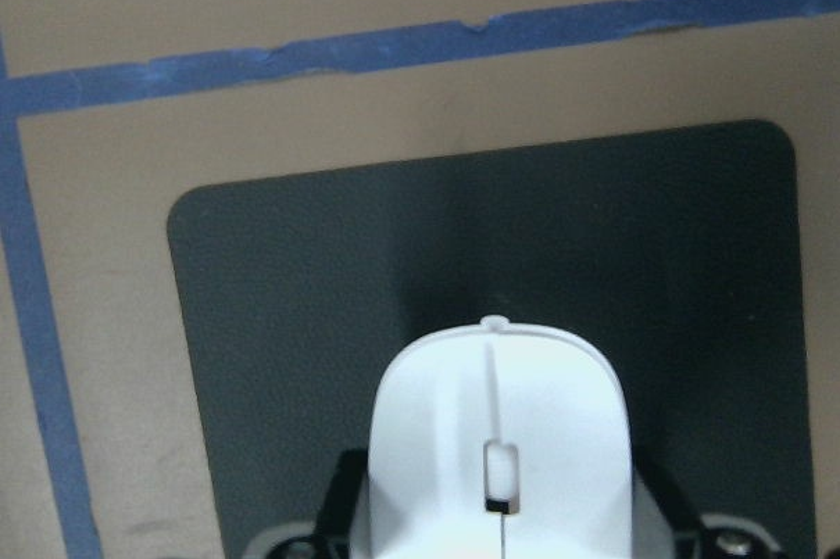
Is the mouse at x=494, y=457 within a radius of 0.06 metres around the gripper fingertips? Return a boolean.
True
